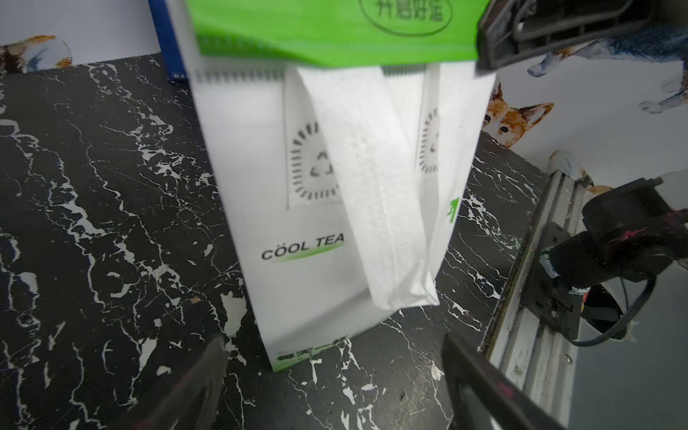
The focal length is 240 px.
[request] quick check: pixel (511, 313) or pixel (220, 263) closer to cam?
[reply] pixel (220, 263)
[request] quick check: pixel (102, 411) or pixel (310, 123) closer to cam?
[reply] pixel (310, 123)
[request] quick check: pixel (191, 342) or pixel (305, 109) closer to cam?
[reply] pixel (305, 109)
